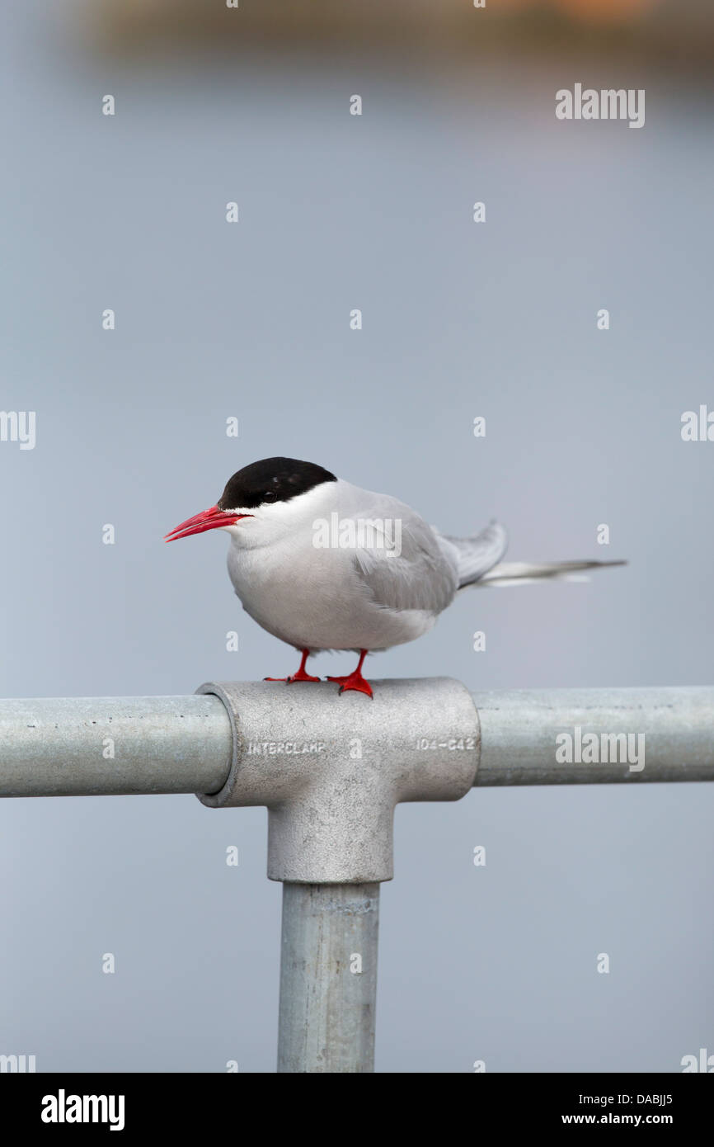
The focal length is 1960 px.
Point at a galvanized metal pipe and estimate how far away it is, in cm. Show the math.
Location: (328, 977)
Endpoints: (323, 1071), (332, 885)
Size in pixels = sqrt((332 - 323)^2 + (1071 - 885)^2) = 186 px
True size: about 7.4 cm
Depth = focal length * true size / size in pixels = 1960 * 7.4 / 186 = 78.0 cm
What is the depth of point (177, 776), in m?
0.769
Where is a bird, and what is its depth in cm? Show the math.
Location: (346, 561)
Endpoints: (167, 534), (617, 564)
Size in pixels = sqrt((617 - 167)^2 + (564 - 534)^2) = 451 px
True size: about 21.6 cm
Depth = focal length * true size / size in pixels = 1960 * 21.6 / 451 = 93.9 cm
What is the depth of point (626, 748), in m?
0.807
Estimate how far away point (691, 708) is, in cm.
81.5
